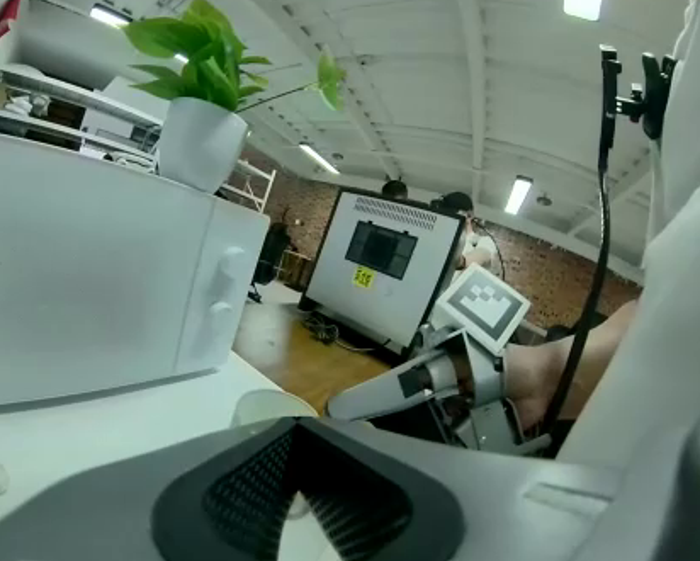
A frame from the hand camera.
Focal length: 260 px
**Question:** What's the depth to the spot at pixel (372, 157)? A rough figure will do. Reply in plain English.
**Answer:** The spot at pixel (372, 157) lies at roughly 434 cm from the camera.

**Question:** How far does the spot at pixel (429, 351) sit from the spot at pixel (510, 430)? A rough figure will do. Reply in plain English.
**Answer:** The Euclidean distance from the spot at pixel (510, 430) to the spot at pixel (429, 351) measures 10 cm.

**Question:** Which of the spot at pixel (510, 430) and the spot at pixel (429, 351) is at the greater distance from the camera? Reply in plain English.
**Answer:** Of the spot at pixel (510, 430) and the spot at pixel (429, 351), the camera is farther from the spot at pixel (429, 351).

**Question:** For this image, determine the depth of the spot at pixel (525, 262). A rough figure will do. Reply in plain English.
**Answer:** From the viewpoint of this photo, the spot at pixel (525, 262) is 414 cm away.

